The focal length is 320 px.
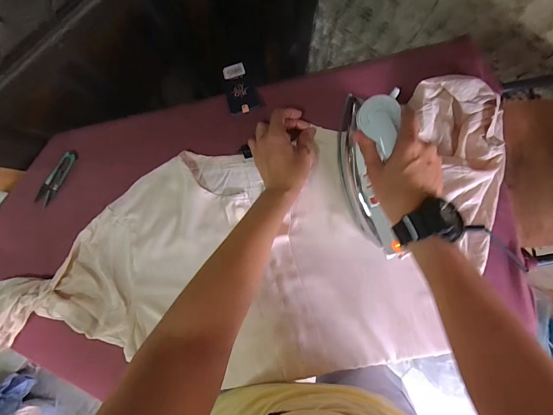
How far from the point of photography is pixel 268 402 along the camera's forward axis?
43.3 cm

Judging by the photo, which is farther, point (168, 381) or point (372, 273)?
point (372, 273)

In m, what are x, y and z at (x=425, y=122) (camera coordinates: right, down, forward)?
(0.217, -0.123, 0.462)

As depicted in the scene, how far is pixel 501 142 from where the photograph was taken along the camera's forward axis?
449mm

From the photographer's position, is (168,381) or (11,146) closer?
(168,381)

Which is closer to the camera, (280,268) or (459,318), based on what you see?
(459,318)

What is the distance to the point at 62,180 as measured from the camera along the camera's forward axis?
515mm

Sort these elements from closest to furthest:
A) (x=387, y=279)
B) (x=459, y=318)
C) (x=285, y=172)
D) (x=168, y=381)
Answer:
1. (x=168, y=381)
2. (x=459, y=318)
3. (x=285, y=172)
4. (x=387, y=279)

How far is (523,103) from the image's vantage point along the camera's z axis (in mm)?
488

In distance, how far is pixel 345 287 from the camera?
0.494m

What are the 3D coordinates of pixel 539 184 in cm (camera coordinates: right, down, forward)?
(41.2, -3.6, 49.8)

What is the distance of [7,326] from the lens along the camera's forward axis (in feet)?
1.609

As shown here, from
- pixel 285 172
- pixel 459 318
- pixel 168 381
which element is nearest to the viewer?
pixel 168 381

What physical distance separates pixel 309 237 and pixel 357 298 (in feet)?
0.393

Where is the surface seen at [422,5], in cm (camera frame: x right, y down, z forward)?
(27.8, -38.5, 60.8)

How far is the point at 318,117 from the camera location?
0.491 m

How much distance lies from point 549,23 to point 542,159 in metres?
0.201

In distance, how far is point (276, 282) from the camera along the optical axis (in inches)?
19.49

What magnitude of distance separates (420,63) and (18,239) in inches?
28.11

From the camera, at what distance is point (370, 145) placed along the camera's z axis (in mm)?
381

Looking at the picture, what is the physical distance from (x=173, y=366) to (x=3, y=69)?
0.399 meters

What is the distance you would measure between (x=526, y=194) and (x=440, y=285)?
314 millimetres

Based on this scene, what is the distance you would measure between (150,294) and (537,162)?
2.118ft
